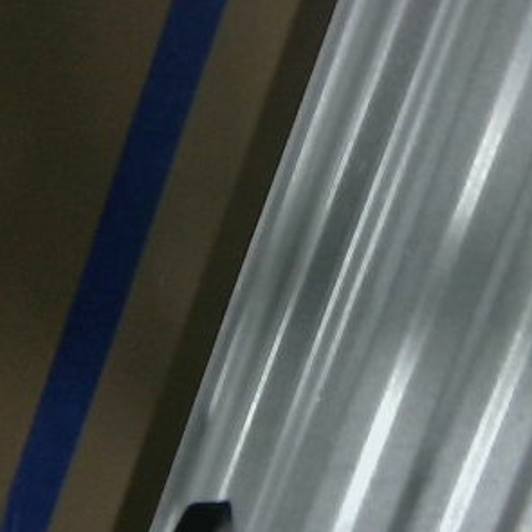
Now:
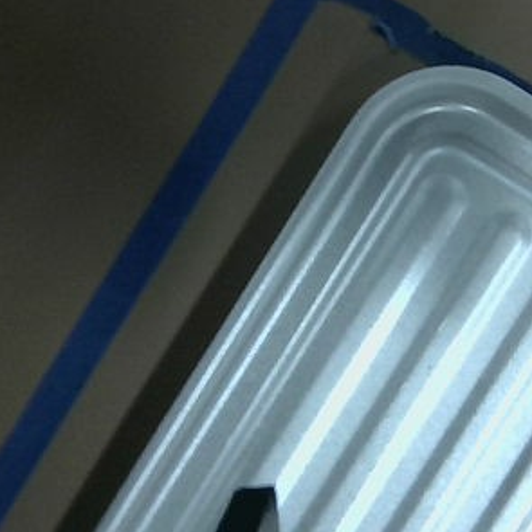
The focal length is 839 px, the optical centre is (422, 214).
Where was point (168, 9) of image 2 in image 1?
out of view
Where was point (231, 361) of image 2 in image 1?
[329, 147]
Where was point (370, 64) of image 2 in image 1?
out of view
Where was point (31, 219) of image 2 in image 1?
[43, 9]
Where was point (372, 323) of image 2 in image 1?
[505, 63]
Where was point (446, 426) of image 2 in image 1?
out of view
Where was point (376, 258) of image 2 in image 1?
out of view
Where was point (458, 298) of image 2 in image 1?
out of view
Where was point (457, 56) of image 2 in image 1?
out of view
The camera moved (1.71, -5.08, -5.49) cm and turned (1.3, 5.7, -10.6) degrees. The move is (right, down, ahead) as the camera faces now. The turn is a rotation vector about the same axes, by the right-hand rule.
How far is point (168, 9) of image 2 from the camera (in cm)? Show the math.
Same point in image 1: out of view, so can't triangulate
Estimated depth ≈ 20.8 cm
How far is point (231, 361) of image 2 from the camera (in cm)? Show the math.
Same point in image 1: (329, 147)
Lens distortion: small
With the camera's turn undone = (329, 147) rotated by (-1.3, -5.7, 10.6) degrees = (256, 141)
Disparity in y = 141 - 361 = -220 px
Pixels from centre = 141 - 214 = -73 px
Depth = (focal length × move down - pixels from centre × move ahead) / disparity = (839 × (-5.08) - (-73) × (-5.49)) / (-220) = (-4262.12 - 400.77) / (-220) = -4662.89 / (-220) = 21.2 cm
